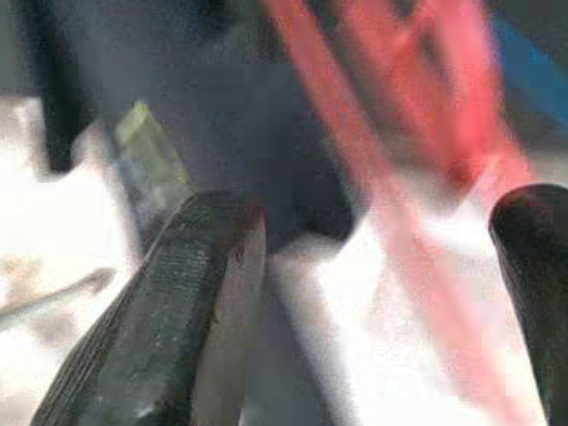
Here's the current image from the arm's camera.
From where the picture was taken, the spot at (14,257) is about 98 centimetres away.
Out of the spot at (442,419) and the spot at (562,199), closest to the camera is the spot at (562,199).
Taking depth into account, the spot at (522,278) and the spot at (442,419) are 82 centimetres apart.
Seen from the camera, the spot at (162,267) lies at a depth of 7 centimetres.
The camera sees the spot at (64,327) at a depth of 92 centimetres.
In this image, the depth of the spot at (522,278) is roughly 9 centimetres.
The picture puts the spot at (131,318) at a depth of 7 centimetres.
